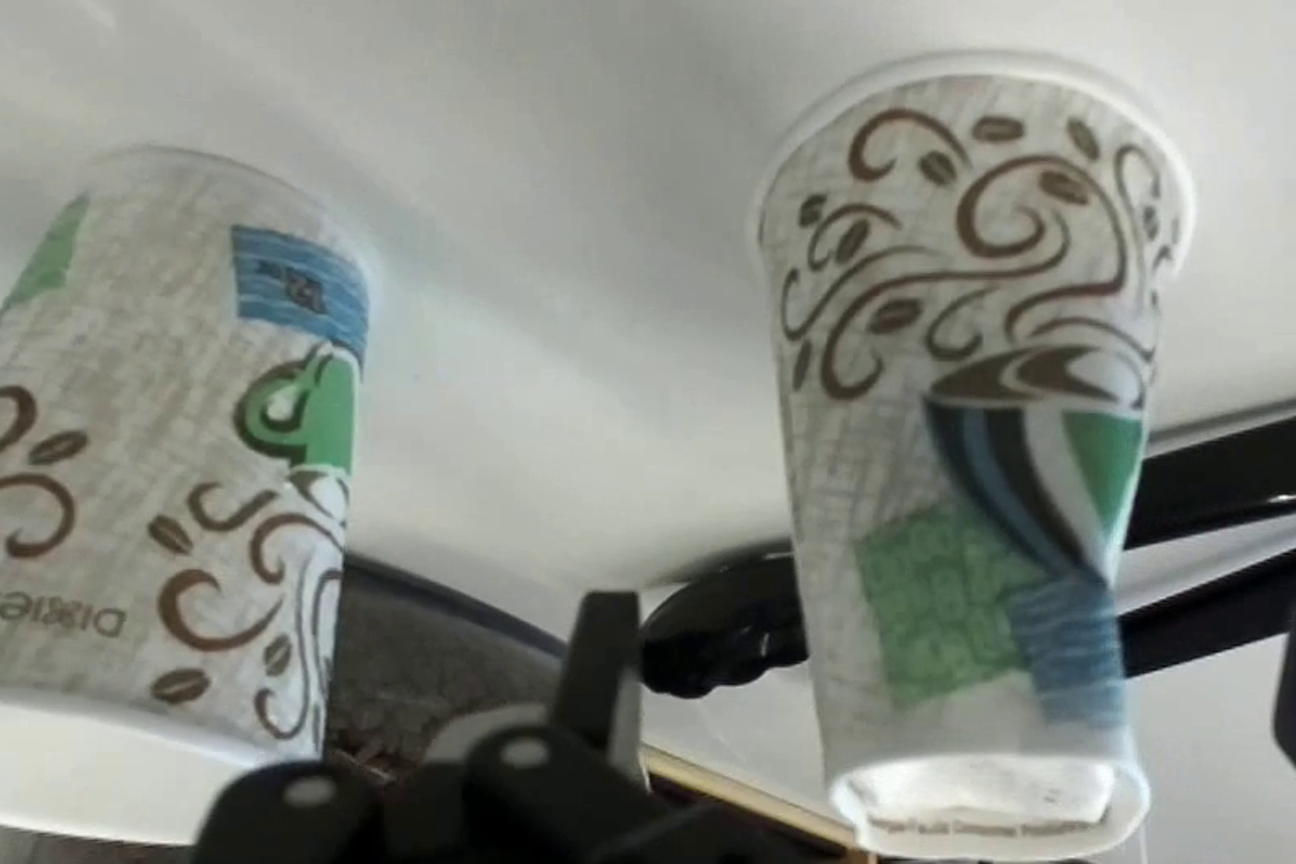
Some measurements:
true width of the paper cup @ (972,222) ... 5.5 centimeters
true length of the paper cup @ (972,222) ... 13.0 centimeters
